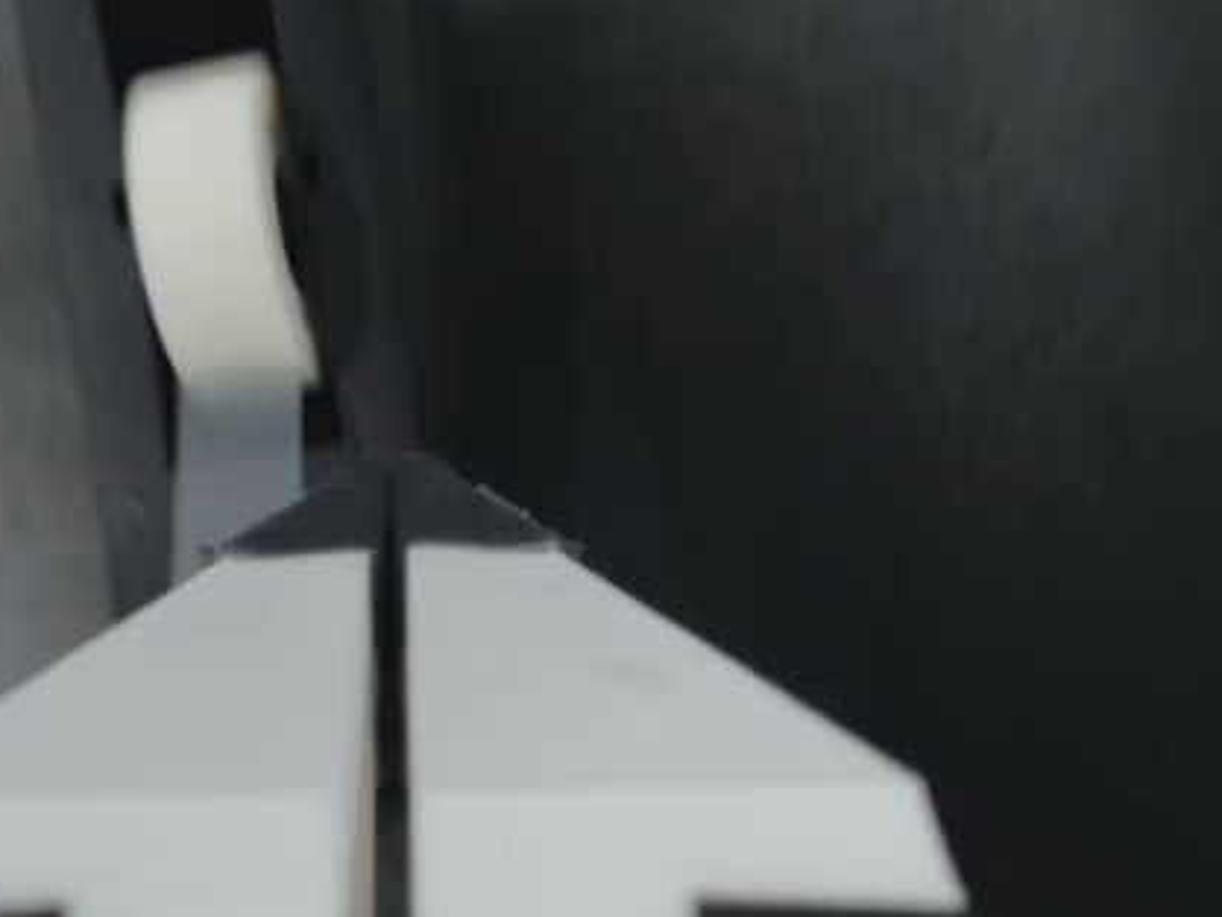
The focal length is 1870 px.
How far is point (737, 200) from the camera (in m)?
0.323
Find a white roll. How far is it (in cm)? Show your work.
Pixel: (206, 118)
Edge pixels: (189, 64), (239, 397)
Apparent span = √((239 − 189)² + (397 − 64)²) = 337 px
Real span ≈ 5.0 cm
Depth = focal length × real span / apparent span = 1870 × 5.0 / 337 = 27.7 cm
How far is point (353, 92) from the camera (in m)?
0.286
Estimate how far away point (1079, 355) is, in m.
0.307
